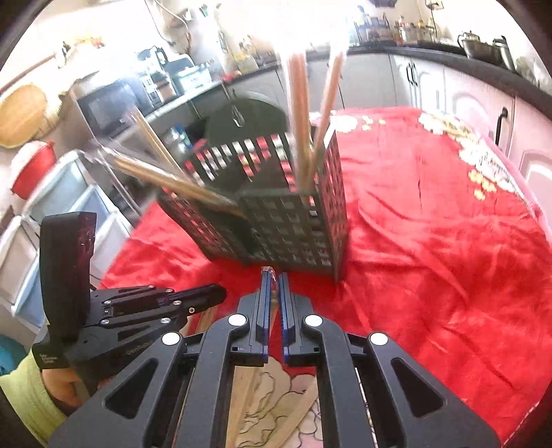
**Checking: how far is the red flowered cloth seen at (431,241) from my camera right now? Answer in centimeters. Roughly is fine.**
It's about 16 centimeters away.

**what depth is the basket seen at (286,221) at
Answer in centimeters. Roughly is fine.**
Approximately 15 centimeters.

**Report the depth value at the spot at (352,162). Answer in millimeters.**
That's 301 millimeters.

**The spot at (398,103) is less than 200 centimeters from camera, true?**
Yes.

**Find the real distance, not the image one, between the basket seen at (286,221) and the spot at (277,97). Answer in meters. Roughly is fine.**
About 1.58 meters, straight-line.

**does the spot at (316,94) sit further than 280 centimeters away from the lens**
No.

